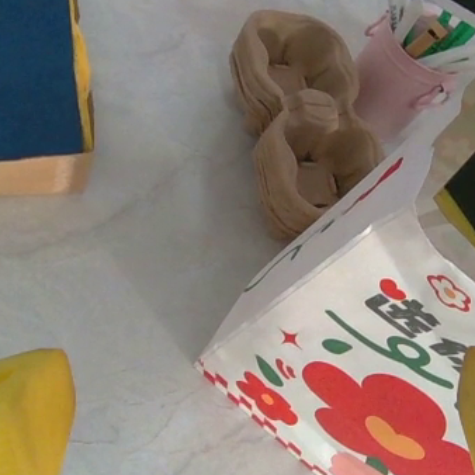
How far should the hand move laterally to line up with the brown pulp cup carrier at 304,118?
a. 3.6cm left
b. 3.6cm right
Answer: b
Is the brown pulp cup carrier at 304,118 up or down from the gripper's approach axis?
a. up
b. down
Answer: b
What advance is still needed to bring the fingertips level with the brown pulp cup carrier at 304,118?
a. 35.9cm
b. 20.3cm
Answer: a
